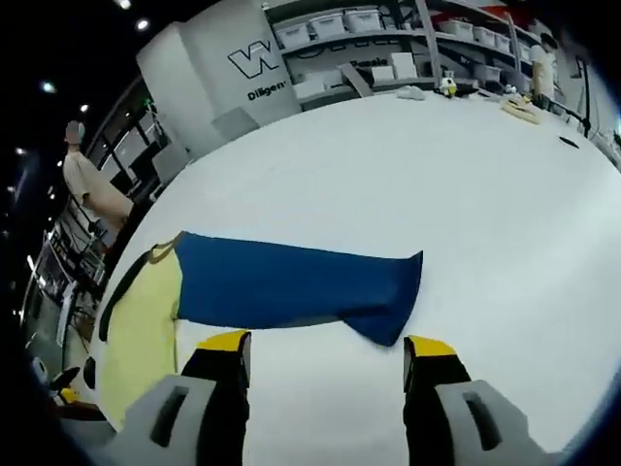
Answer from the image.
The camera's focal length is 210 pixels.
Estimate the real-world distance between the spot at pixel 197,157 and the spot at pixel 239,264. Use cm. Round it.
253
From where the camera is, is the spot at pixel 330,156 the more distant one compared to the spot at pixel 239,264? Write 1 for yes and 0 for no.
1
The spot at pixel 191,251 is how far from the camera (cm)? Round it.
31
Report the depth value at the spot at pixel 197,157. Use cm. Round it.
203
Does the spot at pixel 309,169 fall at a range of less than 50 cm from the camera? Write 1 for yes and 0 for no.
1
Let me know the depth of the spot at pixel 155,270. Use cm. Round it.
32
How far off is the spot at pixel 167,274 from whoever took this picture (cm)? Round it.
29
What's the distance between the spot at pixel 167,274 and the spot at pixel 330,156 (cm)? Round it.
39
